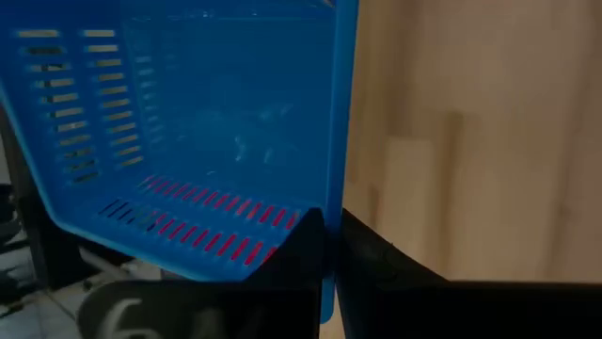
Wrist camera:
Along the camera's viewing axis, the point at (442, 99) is 27.3 centimetres out.
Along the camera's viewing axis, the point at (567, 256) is 24.4 centimetres out.
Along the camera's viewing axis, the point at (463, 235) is 28.2 centimetres out.
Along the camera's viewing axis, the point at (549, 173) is 24.2 centimetres out.
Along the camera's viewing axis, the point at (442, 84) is 27.1 centimetres out.
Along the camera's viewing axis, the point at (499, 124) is 25.4 centimetres out.
